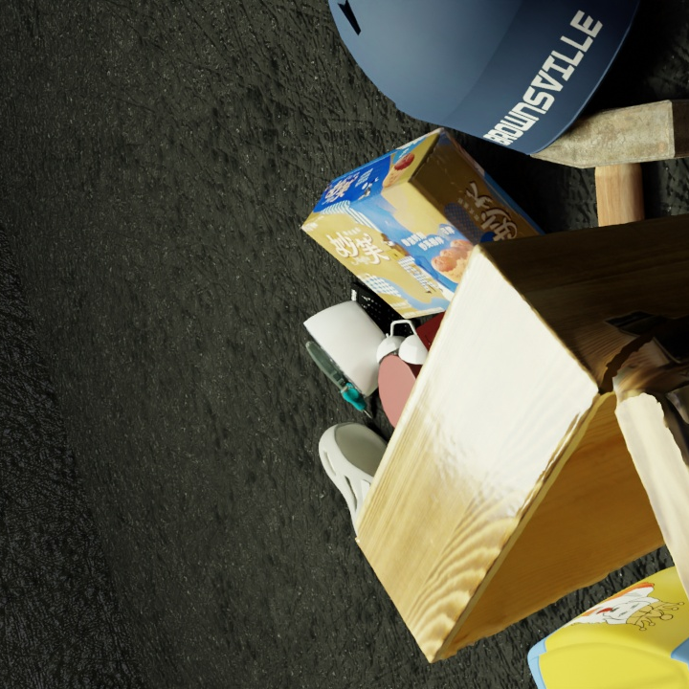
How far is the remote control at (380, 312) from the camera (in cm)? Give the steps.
Opposite edges: (350, 289), (413, 332)
Physical span across the line of sight ≈ 9.3 cm
Apparent span = sqrt((413 - 350)^2 + (332 - 289)^2) = 76 px
Focal length ≈ 880 px
Distance from the camera = focal length * physical span / apparent span = 880 * 9.3 / 76 = 107.7 cm
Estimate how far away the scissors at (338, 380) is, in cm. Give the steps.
Opposite edges: (306, 342), (371, 417)
Physical span across the line of sight ≈ 12.2 cm
Apparent span = sqrt((371 - 306)^2 + (417 - 342)^2) = 99 px
Distance from the camera = focal length * physical span / apparent span = 880 * 12.2 / 99 = 108.4 cm
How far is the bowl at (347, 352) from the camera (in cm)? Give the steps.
Opposite edges: (311, 316), (375, 391)
Physical span across the line of sight ≈ 11.6 cm
Apparent span = sqrt((375 - 311)^2 + (391 - 316)^2) = 99 px
Distance from the camera = focal length * physical span / apparent span = 880 * 11.6 / 99 = 103.1 cm
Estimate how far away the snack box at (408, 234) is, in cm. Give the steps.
Opposite edges: (334, 179), (449, 302)
Physical span across the line of sight ≈ 16.3 cm
Apparent span = sqrt((449 - 334)^2 + (302 - 179)^2) = 168 px
Distance from the camera = focal length * physical span / apparent span = 880 * 16.3 / 168 = 85.4 cm
